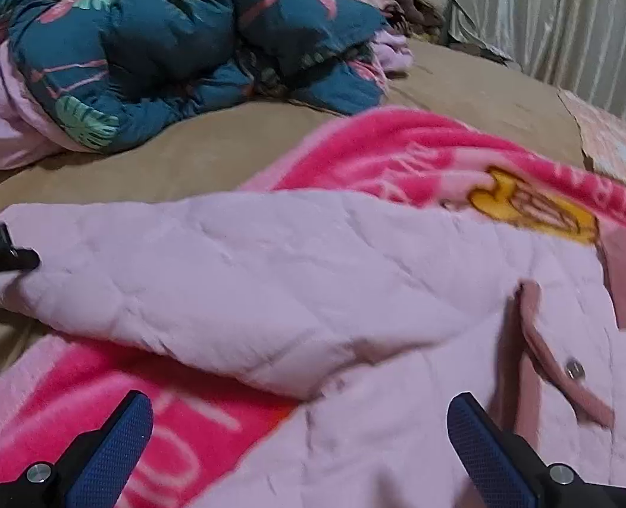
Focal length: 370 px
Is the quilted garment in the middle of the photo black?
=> No, the quilted garment is pale pink.
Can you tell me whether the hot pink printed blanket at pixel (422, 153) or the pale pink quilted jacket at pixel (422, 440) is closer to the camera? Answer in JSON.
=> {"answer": "pale pink quilted jacket"}
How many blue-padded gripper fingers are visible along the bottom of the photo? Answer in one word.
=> Two
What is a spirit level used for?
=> A spirit level is used to check whether a surface is perfectly horizontal or vertical.
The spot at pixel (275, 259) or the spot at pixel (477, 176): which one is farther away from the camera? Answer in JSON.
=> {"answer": "spot at pixel (477, 176)"}
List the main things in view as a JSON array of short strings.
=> ["pale pink quilted jacket", "hot pink printed blanket", "dark teal patterned bedding", "tan bed cover", "light grey curtain", "gripper fingers"]
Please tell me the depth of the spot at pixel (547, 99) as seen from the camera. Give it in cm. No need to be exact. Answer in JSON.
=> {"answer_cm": 89}
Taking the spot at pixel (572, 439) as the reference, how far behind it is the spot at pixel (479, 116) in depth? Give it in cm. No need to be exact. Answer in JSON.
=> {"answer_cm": 51}
